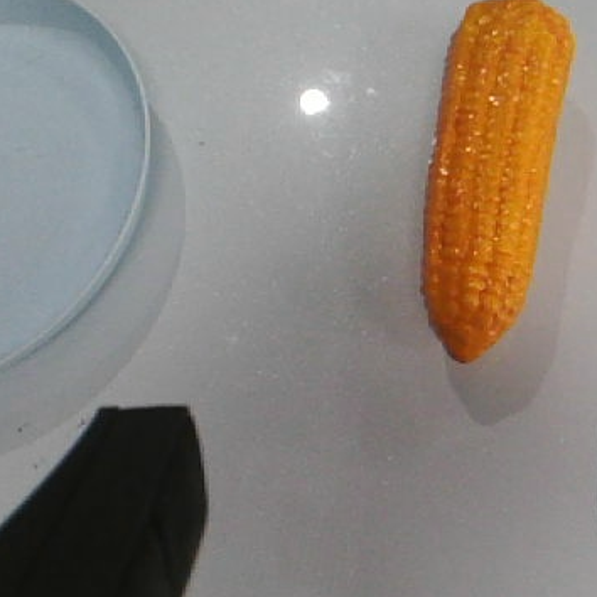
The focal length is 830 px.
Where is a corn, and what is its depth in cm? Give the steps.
Position in the image: (513, 44)
Endpoints: (430, 165), (545, 187)
Size in pixels = √((545 - 430)² + (187 - 165)²) = 117 px
Actual size ≈ 4.0 cm
Depth = focal length · actual size / size in pixels = 830 · 4.0 / 117 = 28.4 cm
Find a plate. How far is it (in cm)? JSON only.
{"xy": [0, 140], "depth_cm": 35.3}
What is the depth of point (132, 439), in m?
0.100
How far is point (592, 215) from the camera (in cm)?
31.6
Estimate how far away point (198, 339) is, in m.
0.314
